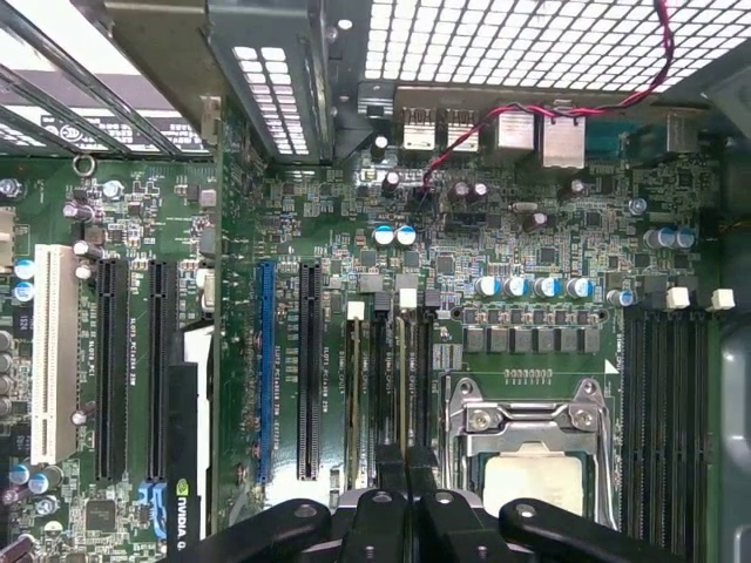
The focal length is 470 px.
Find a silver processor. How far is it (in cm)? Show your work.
Position in the image: (534, 474)
Endpoints: (485, 478), (582, 478)
Apparent size = 582 − 485 = 97 px
Real size ≈ 4.3 cm
Distance = focal length × real size / apparent size = 470 × 4.3 / 97 = 20.8 cm
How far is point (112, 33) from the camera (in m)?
0.098
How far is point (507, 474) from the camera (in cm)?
19.7
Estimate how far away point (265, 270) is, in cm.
19.3
